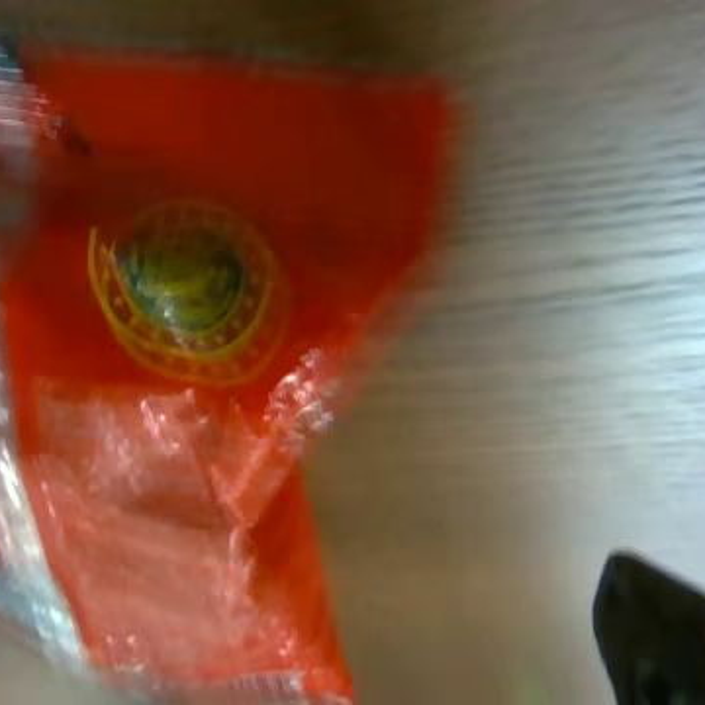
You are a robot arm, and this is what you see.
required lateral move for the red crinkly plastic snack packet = left
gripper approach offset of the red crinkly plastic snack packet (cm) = 2.1
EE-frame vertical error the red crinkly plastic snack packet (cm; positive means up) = +4.7
